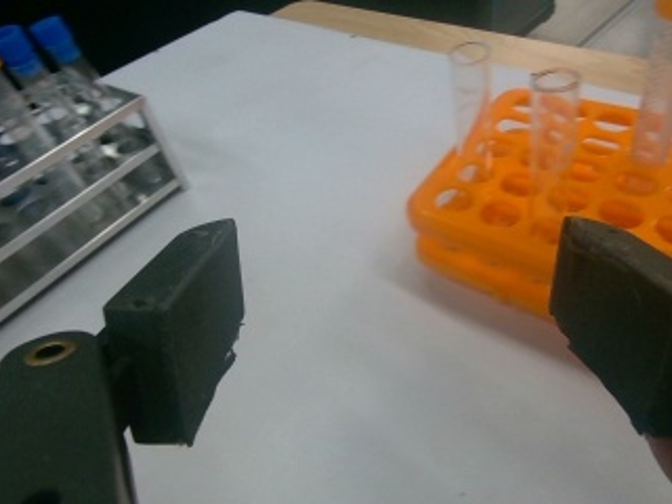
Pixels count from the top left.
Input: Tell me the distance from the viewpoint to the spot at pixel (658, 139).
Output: about 7.5 inches
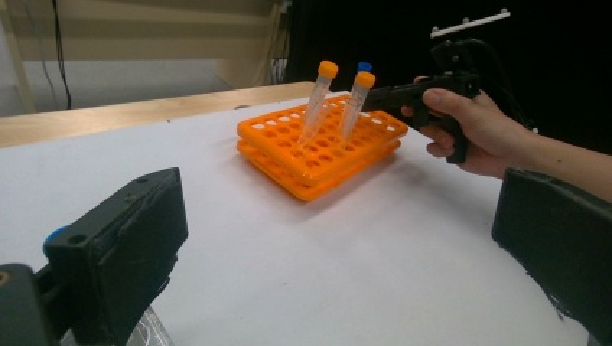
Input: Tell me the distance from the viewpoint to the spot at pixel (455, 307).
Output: about 11.2 inches
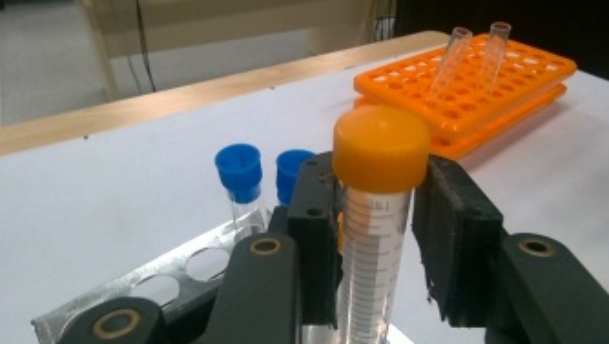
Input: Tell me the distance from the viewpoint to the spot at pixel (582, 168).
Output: about 13.6 inches
